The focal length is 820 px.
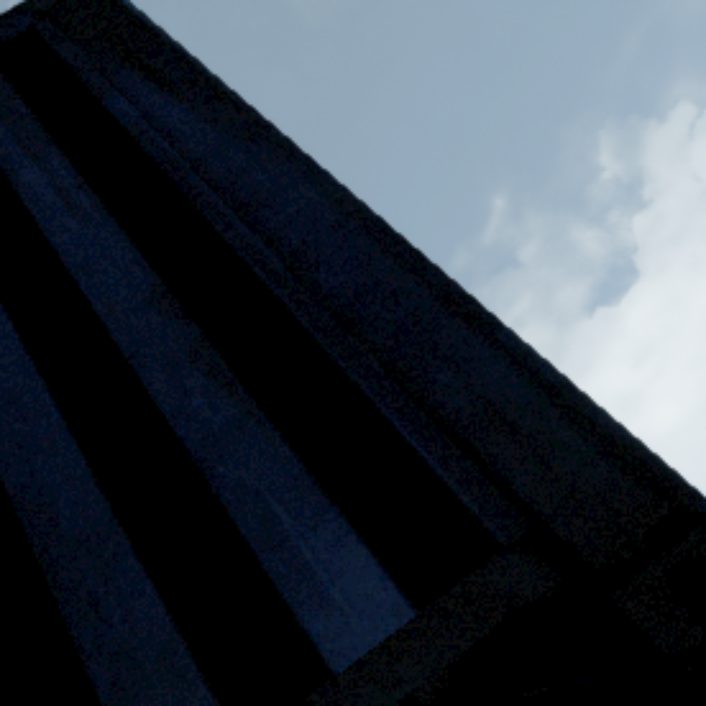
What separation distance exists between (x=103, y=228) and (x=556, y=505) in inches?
53.5

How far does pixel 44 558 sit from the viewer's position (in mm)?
1577

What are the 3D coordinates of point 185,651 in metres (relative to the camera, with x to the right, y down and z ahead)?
(-0.30, 0.53, 1.41)

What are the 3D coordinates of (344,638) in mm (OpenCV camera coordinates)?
(-21, 485, 1377)

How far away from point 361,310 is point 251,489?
0.46 meters

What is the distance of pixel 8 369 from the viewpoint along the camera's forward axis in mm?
1897

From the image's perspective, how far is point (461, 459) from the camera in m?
1.54

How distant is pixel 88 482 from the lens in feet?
5.46

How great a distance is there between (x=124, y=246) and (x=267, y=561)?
98cm

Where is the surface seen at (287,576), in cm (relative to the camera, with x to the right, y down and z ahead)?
(-12, 40, 146)

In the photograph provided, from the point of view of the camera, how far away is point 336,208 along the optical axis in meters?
1.97

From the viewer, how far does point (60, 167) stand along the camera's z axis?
232 cm

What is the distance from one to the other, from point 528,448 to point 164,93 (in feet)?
5.14

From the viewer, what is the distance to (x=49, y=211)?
2.22m

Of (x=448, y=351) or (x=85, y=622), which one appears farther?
(x=448, y=351)

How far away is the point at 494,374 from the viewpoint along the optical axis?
5.27 feet

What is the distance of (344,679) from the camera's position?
4.39 ft

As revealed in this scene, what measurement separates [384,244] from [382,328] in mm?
240

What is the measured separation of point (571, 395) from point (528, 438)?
12 cm
